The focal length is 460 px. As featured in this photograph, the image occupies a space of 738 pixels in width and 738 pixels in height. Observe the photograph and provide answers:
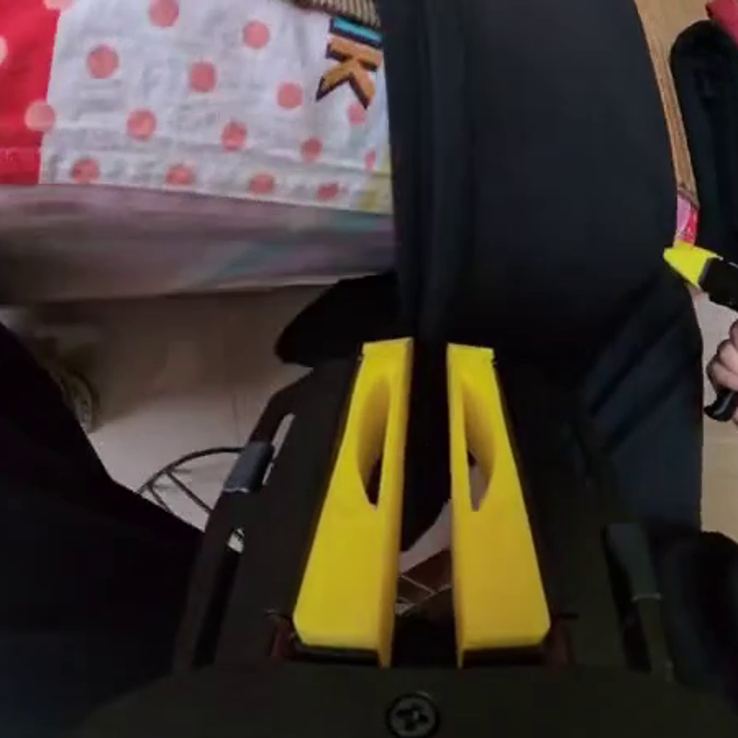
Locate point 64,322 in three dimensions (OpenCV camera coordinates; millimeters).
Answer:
(-432, -63, 583)

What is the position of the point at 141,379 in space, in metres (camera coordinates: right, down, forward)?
(-0.335, 0.016, 0.644)

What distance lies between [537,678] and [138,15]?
151mm

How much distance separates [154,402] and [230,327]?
0.163 m

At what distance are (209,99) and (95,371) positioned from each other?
607mm

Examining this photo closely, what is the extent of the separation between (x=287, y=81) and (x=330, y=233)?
70 mm

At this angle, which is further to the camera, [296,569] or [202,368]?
[202,368]

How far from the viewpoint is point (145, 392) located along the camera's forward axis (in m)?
0.649

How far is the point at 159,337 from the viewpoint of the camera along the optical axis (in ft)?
2.145

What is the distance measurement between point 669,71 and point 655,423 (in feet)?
1.357

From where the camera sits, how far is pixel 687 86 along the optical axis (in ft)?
1.274

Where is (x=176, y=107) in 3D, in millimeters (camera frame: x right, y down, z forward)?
(-53, -68, 107)

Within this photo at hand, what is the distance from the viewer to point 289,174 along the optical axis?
0.140 m

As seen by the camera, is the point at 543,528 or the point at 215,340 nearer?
the point at 543,528

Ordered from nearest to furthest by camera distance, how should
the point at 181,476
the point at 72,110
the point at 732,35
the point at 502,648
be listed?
1. the point at 502,648
2. the point at 72,110
3. the point at 732,35
4. the point at 181,476

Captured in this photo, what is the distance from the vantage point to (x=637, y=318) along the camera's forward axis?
39.8 cm

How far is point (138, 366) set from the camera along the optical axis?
640 mm

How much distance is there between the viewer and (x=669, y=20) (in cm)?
43.2

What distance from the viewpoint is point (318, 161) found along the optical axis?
0.143 m

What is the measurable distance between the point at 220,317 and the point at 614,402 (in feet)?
1.856

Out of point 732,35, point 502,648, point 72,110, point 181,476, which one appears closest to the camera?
point 502,648

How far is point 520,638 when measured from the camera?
0.059 m
